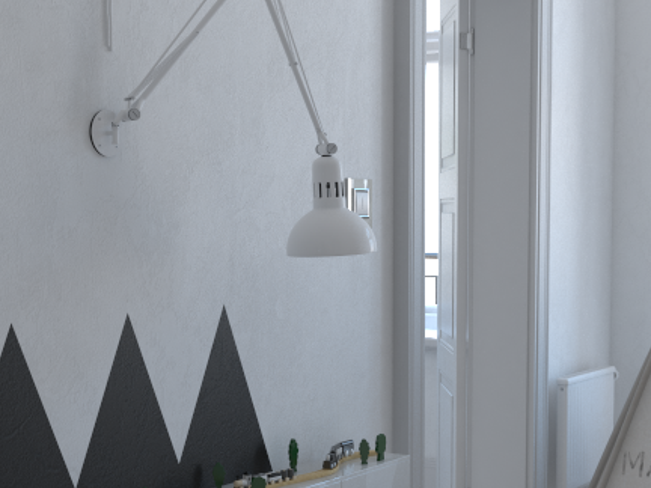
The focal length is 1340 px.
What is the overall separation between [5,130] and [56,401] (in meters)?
0.52

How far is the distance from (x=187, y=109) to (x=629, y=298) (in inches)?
102

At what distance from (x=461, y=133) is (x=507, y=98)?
193 millimetres

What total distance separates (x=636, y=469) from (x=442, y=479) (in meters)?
1.00

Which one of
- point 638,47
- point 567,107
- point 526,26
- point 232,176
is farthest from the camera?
point 638,47

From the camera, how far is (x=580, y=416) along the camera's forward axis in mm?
4583

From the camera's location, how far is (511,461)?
4409 mm

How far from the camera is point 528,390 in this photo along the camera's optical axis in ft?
14.4

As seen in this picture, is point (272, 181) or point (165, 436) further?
point (272, 181)

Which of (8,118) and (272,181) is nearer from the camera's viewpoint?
(8,118)

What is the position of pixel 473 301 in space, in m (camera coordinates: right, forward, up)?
(0.50, 4.48, -0.20)

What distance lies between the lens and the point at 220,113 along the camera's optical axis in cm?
302

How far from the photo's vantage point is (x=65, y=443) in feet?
8.61

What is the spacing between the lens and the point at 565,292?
469cm

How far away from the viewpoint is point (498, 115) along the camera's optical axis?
442 cm

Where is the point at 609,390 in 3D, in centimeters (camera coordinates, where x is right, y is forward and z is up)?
(104, 481, -54)

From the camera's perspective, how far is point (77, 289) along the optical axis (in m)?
2.65

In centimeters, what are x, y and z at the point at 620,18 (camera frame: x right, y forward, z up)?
(111, 504, 85)

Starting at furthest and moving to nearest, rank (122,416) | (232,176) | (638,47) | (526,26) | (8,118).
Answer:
(638,47)
(526,26)
(232,176)
(122,416)
(8,118)

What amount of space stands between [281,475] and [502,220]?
5.44ft

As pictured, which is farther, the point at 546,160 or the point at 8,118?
the point at 546,160

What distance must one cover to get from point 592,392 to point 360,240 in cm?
205

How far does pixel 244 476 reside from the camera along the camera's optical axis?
2958 mm
